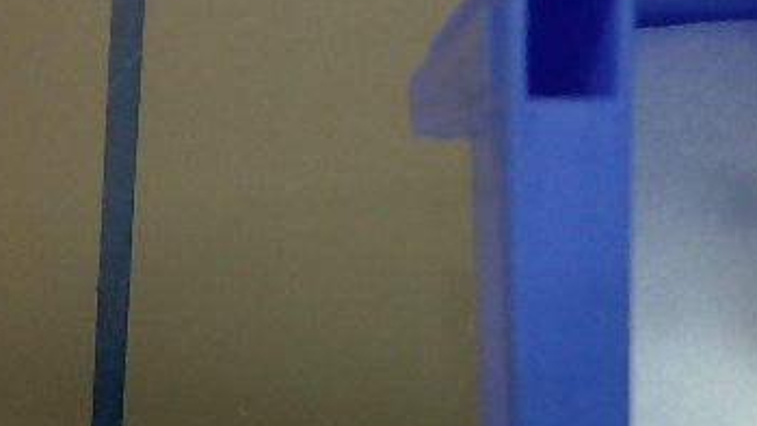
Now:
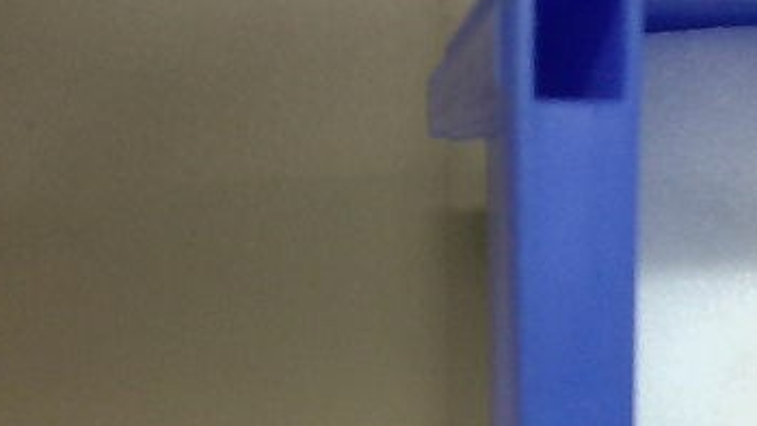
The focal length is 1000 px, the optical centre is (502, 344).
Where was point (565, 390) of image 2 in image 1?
moved
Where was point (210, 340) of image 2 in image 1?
out of view
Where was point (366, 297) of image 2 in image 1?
out of view
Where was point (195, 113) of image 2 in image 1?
out of view
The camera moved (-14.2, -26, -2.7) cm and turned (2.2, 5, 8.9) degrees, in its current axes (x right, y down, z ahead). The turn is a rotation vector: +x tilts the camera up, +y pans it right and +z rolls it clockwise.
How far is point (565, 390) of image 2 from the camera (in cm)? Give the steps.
Match in image 1: it moved, so can't triangulate
Estimated depth ≈ 10.0 cm
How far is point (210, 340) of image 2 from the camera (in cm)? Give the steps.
Match in image 1: out of view, so can't triangulate
Estimated depth ≈ 28.8 cm
